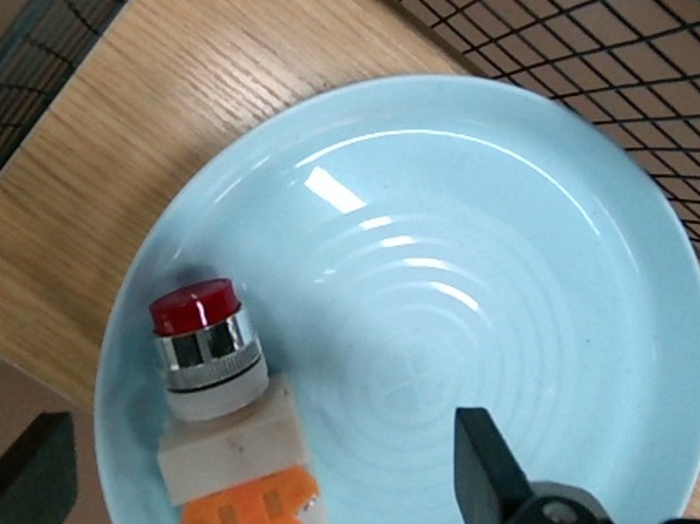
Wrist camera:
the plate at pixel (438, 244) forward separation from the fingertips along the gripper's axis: 3.9 cm
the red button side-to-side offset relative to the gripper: 1.8 cm left
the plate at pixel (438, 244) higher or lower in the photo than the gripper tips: higher
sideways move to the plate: 5.1 cm right
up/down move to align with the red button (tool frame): 3.1 cm up
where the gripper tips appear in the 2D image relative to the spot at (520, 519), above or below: above
